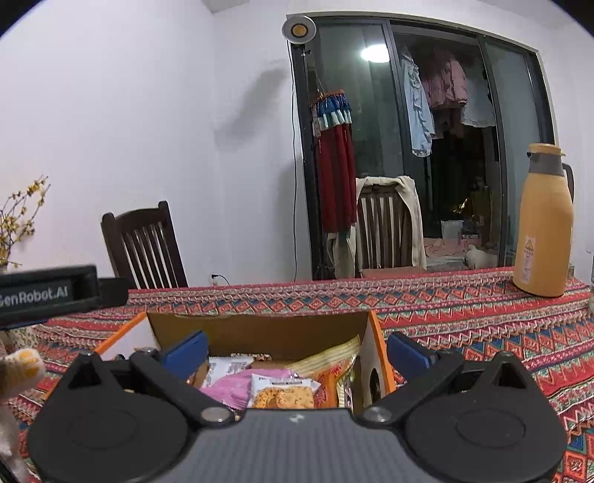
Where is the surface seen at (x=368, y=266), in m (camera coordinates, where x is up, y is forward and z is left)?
(0.009, 1.584, -0.410)

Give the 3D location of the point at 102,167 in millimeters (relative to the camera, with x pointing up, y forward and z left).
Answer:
(348, 727, 673)

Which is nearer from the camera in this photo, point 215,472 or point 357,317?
point 215,472

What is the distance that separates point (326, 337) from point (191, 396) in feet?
0.92

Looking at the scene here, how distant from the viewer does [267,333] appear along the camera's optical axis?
341 mm

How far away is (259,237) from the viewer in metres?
1.90

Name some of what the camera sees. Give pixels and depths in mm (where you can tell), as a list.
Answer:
- orange-yellow bag [330, 365]: 263 mm
- pink packet [230, 388]: 234 mm
- open cardboard box [259, 330]: 342 mm
- orange thermos jug [546, 222]
- white cracker packet [281, 394]: 202 mm

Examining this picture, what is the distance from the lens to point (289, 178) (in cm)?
178.8

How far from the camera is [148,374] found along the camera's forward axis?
68mm

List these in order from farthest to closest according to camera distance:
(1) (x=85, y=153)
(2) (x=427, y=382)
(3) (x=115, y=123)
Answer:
1. (3) (x=115, y=123)
2. (1) (x=85, y=153)
3. (2) (x=427, y=382)

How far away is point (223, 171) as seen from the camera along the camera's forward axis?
1765mm

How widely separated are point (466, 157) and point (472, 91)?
4.004 ft

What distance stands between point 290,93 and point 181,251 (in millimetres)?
1271

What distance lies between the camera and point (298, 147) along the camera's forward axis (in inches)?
67.90

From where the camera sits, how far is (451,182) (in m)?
3.11

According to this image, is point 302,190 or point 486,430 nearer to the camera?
point 486,430

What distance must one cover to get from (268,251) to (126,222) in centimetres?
116.0

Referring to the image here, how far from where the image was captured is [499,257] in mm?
1947
